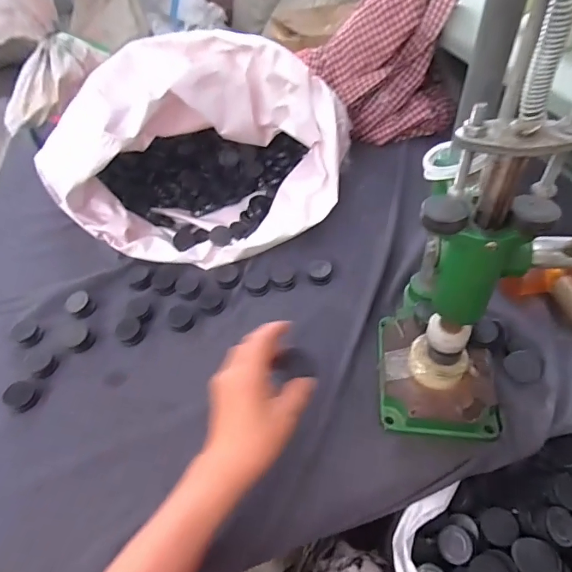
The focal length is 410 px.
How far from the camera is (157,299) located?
0.576 metres

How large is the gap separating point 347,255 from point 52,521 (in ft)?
1.568

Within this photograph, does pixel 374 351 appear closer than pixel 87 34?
Yes

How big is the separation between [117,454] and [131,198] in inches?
16.98

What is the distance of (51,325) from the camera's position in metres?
0.559

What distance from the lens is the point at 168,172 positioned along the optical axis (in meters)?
0.726

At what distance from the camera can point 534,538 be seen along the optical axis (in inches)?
15.41

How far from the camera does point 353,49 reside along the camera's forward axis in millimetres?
745

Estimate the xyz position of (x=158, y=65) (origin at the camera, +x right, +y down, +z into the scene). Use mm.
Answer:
(-170, -293, 547)

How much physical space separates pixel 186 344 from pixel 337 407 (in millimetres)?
208

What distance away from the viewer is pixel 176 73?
557mm

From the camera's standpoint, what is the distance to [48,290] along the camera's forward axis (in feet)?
2.090

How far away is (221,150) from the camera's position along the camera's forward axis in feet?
2.386

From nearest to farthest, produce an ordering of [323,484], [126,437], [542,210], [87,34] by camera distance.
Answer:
[542,210] → [323,484] → [126,437] → [87,34]

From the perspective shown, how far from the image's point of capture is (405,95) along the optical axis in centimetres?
76.6

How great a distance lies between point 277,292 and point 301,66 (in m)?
0.298

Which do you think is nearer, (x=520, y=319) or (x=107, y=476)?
(x=107, y=476)

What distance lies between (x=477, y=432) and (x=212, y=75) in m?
0.529

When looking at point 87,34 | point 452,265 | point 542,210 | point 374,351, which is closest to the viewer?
point 542,210

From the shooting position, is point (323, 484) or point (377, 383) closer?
point (323, 484)

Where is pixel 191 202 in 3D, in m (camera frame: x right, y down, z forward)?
(-0.158, -0.140, 0.691)

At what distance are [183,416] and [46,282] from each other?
0.354 metres

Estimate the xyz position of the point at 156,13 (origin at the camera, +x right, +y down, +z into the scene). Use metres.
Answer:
(-0.747, -1.570, 2.371)
